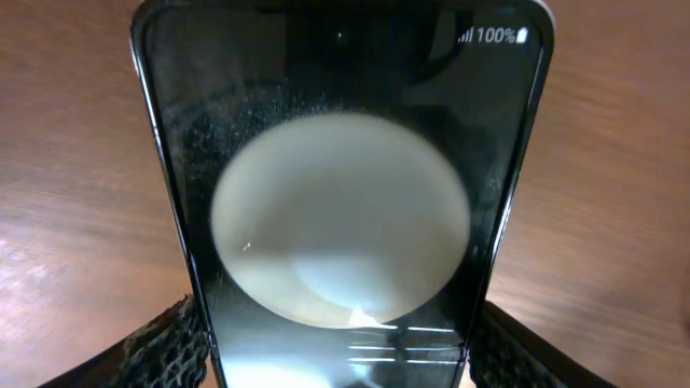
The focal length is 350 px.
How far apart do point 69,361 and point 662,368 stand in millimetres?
502

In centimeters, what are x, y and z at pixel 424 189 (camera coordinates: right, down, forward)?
(1.7, -0.1, 7.5)

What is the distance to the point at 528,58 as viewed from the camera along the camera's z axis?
0.212 ft

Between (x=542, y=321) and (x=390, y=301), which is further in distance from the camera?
(x=542, y=321)

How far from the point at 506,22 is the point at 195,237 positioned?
0.08 meters

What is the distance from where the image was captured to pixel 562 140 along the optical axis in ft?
0.82

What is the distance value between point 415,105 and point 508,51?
0.063 ft

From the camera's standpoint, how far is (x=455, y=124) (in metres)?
0.07

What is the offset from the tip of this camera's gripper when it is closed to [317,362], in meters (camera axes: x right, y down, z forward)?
(-0.007, 0.013, 0.002)

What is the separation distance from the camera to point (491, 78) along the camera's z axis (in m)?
0.07

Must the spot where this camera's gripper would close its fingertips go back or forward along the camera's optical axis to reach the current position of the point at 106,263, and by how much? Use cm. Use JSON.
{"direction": "forward", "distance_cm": 13.1}

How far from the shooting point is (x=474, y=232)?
8.0cm

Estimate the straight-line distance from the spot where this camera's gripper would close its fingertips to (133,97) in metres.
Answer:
0.19

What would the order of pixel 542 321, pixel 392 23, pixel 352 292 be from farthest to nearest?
pixel 542 321, pixel 352 292, pixel 392 23

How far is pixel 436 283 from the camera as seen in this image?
0.09 meters

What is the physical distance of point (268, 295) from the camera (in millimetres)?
86

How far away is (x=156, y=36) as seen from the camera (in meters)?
0.07

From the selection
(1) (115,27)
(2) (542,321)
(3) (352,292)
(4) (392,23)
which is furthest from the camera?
(2) (542,321)

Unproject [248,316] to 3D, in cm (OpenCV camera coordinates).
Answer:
(-2.5, 3.1, 8.9)

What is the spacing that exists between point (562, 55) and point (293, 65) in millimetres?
237

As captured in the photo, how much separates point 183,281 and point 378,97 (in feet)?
0.72

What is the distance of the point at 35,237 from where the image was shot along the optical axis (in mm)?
216

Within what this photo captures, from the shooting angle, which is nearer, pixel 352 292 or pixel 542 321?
pixel 352 292

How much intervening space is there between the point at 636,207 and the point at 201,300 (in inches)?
12.82

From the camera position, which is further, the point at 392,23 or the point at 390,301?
the point at 390,301

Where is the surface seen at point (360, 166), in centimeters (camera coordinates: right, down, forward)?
(0.3, -0.6, 7.4)

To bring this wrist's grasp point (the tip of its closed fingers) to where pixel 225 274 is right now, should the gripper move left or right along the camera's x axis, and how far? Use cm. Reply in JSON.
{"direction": "left", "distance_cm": 2.8}
